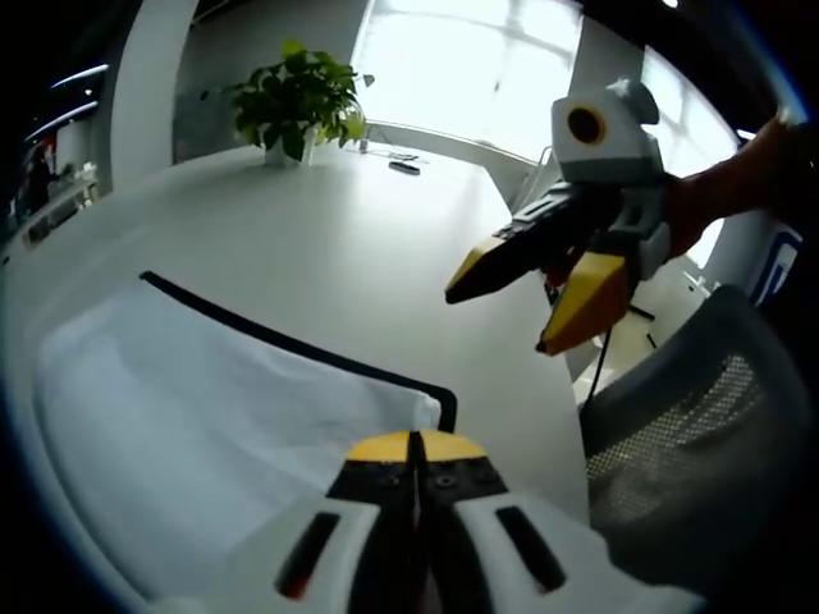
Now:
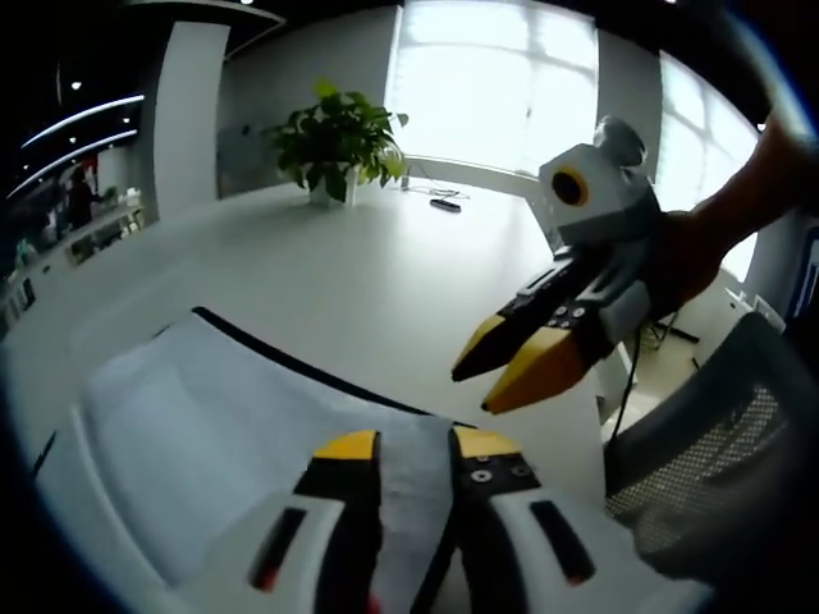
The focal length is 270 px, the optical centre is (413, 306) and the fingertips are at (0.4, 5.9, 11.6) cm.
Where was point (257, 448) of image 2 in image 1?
[210, 425]
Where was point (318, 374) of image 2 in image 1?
[273, 336]
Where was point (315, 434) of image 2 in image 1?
[272, 404]
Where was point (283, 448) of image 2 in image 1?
[237, 424]
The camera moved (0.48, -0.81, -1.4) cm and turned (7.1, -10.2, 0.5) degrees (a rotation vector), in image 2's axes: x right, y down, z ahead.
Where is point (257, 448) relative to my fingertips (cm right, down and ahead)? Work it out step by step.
Match in image 1: (210, 425)
Lens distortion: too large to triangulate
Estimated depth ≈ 12.2 cm
Right of the camera ≈ -9.1 cm
Down from the camera ≈ 8.3 cm
Offset = (right, down, depth) − fingertips = (-9.1, 8.3, 12.2) − (0.4, 5.9, 11.6) = (-9.5, 2.4, 0.6) cm
Between the fingers? no
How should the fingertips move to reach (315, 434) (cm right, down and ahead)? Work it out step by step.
Match in image 1: (272, 404)
Lens distortion: too large to triangulate
Estimated depth ≈ 14.0 cm
Right of the camera ≈ -5.9 cm
Down from the camera ≈ 7.6 cm
Offset = (right, down, depth) − fingertips = (-5.9, 7.6, 14.0) − (0.4, 5.9, 11.6) = (-6.3, 1.7, 2.4) cm
Between the fingers? no
